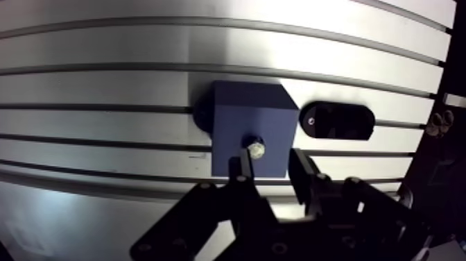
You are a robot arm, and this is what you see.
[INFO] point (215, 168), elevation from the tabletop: 7.2 centimetres
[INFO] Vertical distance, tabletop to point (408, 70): 0.0 centimetres
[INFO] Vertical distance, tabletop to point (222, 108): 6.9 centimetres
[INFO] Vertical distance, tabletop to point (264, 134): 7.1 centimetres
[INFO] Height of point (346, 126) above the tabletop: 3.7 centimetres
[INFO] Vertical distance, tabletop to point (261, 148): 7.9 centimetres
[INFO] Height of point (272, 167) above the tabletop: 7.2 centimetres
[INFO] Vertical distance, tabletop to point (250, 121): 7.0 centimetres
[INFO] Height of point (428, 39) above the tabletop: 0.0 centimetres
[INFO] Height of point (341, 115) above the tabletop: 2.3 centimetres
